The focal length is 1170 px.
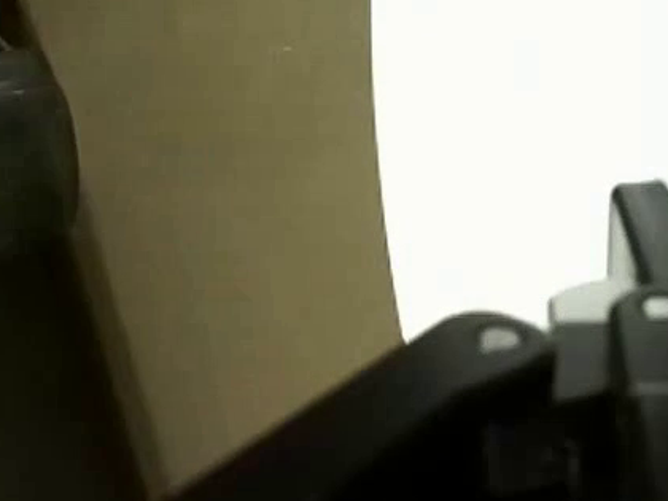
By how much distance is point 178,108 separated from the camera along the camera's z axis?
1.988ft

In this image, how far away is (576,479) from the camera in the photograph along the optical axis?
124 millimetres

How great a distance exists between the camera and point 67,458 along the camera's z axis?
95.3 cm

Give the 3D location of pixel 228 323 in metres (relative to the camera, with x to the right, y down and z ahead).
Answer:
(-0.054, 0.038, 0.640)

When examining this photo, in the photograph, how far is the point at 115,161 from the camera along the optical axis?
719 millimetres

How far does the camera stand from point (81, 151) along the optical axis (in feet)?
2.507

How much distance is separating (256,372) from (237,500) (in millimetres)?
527

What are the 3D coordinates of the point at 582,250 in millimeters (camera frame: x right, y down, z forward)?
(48, 0, 220)

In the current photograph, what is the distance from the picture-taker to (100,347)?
869 mm

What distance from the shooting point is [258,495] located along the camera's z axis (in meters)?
0.101

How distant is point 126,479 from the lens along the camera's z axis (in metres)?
0.925

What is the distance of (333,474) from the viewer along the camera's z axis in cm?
10.2

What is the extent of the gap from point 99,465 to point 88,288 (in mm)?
186

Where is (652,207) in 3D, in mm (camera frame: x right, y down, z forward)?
(43, -6, 152)
